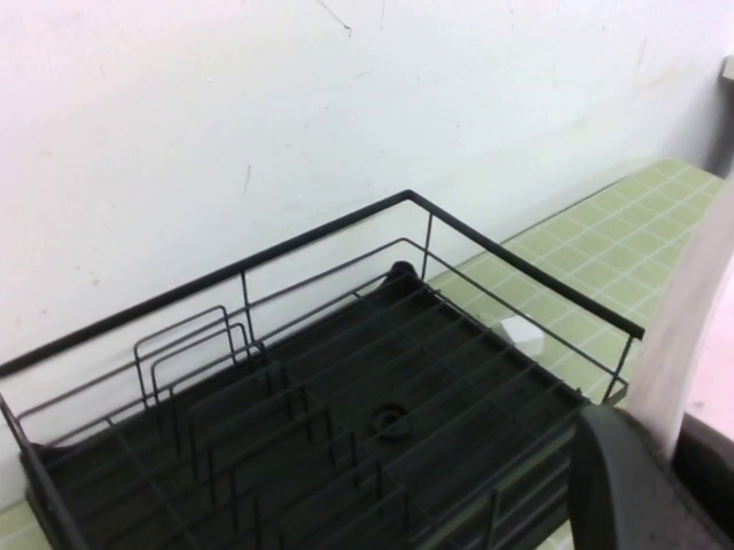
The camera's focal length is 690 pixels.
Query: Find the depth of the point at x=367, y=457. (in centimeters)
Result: 58.7 cm
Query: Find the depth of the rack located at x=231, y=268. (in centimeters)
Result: 62.8 cm
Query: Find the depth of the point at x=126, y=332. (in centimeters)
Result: 59.8 cm
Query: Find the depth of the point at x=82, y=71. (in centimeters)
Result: 47.1 cm
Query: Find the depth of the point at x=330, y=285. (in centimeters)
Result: 72.9 cm
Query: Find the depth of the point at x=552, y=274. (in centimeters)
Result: 80.6 cm
